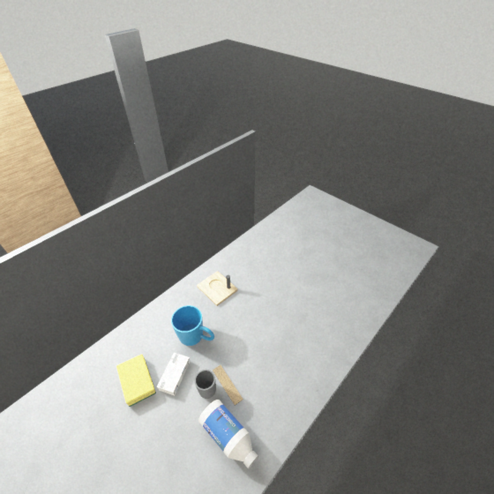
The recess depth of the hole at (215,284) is 0.005 meters.
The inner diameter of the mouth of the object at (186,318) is 0.073 meters.
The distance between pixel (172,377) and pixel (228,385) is 0.135 meters.
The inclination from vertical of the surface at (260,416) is 90°.
